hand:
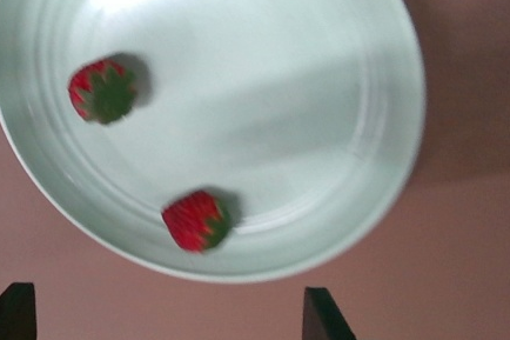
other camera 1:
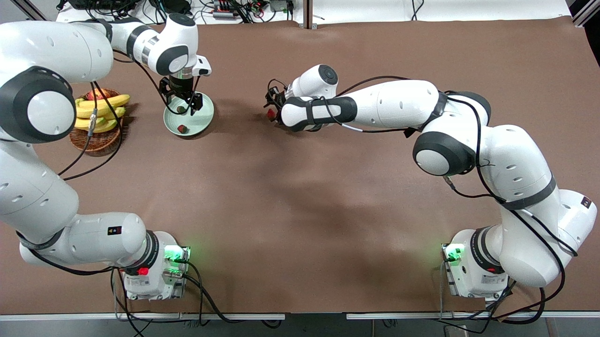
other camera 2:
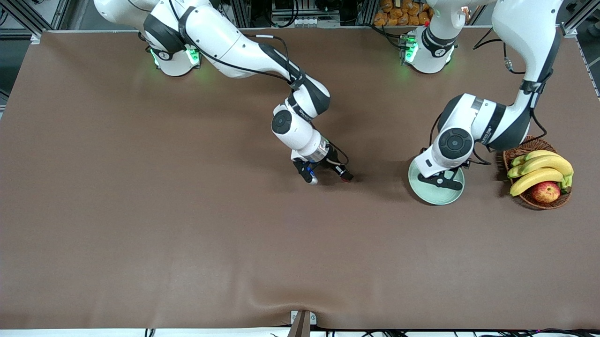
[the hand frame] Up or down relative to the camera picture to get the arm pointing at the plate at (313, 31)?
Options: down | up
up

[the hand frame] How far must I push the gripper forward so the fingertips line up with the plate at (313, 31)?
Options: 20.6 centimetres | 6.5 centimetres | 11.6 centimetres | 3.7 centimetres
3.7 centimetres

